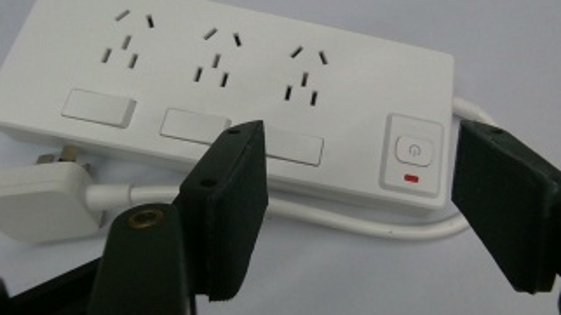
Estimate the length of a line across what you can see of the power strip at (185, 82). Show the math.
Actual size ≈ 21.0 cm
Edges: (11, 49), (447, 132)
Apparent size = √((447 − 11)² + (132 − 49)²) = 444 px
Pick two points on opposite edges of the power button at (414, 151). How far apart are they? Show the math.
Actual size ≈ 1.8 cm
Edges: (395, 147), (433, 155)
Apparent size = √((433 − 395)² + (155 − 147)²) = 39 px
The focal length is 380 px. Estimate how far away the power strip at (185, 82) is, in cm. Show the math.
Depth = focal length × actual size / apparent size = 380 × 21.0 / 444 = 18.0 cm
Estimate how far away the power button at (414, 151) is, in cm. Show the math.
Depth = focal length × actual size / apparent size = 380 × 1.8 / 39 = 17.5 cm
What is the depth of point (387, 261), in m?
0.19
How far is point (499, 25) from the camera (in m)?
0.24
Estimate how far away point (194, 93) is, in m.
0.18
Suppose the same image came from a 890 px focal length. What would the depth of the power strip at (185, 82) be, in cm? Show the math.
Depth = focal length × actual size / apparent size = 890 × 21.0 / 444 = 42.1 cm
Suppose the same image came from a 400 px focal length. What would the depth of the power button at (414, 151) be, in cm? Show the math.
Depth = focal length × actual size / apparent size = 400 × 1.8 / 39 = 18.5 cm
